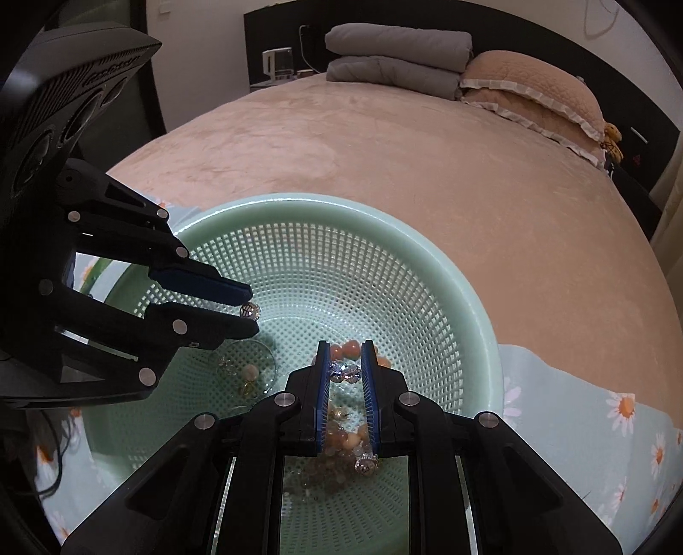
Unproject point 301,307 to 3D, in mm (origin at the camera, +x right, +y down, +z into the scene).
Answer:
(-29, 18, 197)

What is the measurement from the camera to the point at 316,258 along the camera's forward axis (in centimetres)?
18.2

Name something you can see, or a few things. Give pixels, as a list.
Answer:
- pale green mesh basket [466,299]
- daisy-print cloth [598,427]

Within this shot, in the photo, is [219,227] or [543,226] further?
[543,226]

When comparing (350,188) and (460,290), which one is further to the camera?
(350,188)

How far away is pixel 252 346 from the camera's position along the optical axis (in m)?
0.178

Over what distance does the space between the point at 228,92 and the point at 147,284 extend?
217.2cm

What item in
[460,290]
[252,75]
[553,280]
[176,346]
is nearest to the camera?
[176,346]

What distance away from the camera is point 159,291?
138mm

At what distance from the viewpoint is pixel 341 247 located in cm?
17.0

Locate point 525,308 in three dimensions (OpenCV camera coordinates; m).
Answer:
(0.169, 0.023, 0.196)

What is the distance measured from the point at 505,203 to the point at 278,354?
339 mm

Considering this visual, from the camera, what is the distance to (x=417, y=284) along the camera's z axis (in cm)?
14.4

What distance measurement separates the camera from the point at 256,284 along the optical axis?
7.55 inches

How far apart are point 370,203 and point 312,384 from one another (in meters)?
0.231

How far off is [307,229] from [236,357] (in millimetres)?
102

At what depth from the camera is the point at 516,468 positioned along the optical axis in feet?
0.146

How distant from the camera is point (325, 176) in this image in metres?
0.313
